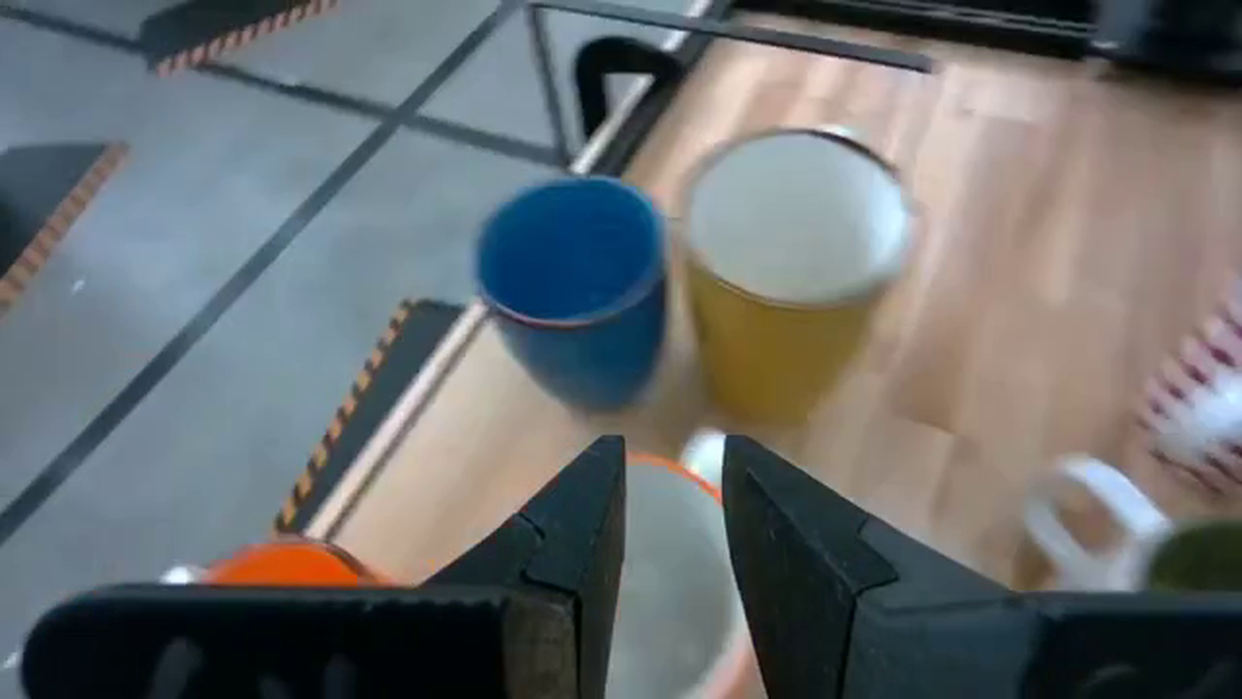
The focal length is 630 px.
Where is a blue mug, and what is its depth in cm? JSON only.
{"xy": [571, 245], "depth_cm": 30.3}
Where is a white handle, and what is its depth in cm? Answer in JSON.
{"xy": [1140, 517], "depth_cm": 24.4}
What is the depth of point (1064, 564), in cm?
30.6
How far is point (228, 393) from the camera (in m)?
1.50
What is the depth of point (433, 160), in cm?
188.5
